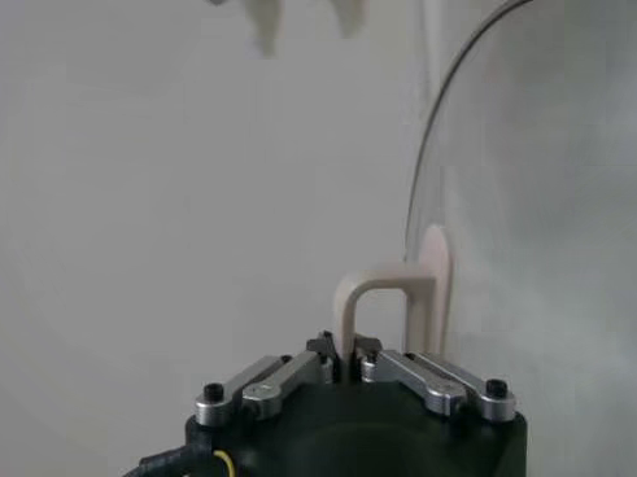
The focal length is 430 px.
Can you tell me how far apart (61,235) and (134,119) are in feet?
0.639

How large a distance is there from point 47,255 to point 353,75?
1.625 ft

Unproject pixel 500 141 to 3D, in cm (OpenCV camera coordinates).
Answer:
(15.5, -8.2, 36.5)

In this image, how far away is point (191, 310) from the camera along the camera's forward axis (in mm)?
619

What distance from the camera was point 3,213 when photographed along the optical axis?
59.3 centimetres

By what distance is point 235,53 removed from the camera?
0.556 meters

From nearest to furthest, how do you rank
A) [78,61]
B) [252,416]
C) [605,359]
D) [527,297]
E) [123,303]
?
1. [252,416]
2. [605,359]
3. [527,297]
4. [78,61]
5. [123,303]

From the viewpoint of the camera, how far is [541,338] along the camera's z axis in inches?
13.07

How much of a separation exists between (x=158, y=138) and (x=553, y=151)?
0.475m

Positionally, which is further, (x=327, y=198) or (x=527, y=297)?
(x=327, y=198)

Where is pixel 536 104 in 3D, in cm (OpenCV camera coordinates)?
(15.3, -9.4, 30.1)

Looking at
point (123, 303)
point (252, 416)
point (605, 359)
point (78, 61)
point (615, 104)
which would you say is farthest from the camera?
point (123, 303)

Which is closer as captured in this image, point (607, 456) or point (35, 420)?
point (607, 456)

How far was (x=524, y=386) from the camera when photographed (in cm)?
36.8

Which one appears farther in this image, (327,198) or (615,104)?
(327,198)

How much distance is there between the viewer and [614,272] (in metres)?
0.242

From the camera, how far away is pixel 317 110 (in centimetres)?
57.2

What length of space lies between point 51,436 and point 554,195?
76.2 centimetres

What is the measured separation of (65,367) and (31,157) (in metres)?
0.310

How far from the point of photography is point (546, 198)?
30.2 cm

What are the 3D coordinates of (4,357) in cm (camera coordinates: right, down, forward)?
(-47.1, 17.8, 63.0)

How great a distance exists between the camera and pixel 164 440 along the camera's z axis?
25.88 inches

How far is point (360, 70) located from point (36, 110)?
0.434m
